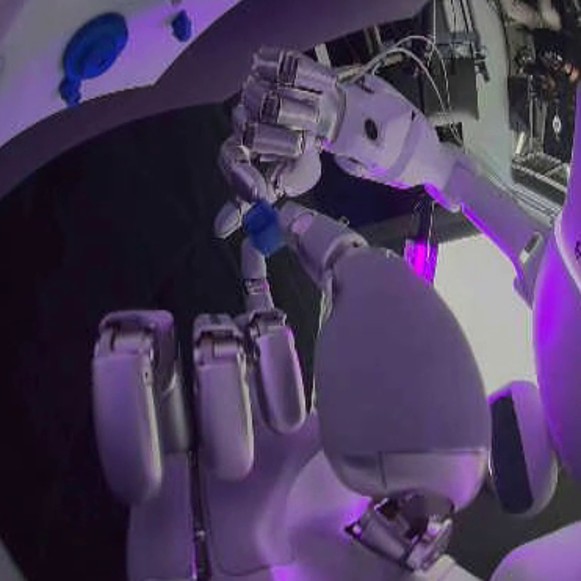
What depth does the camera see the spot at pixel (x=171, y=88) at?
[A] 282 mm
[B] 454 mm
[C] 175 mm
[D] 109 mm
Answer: A
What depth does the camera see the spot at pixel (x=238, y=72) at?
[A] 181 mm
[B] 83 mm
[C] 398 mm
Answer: C
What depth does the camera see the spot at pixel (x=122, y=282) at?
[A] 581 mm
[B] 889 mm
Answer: A
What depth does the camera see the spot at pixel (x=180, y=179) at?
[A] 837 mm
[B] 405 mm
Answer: A
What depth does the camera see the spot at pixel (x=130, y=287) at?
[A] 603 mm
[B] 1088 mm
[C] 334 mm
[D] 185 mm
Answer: A
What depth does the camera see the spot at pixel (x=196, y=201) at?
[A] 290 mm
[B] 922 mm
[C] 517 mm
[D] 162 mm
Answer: B
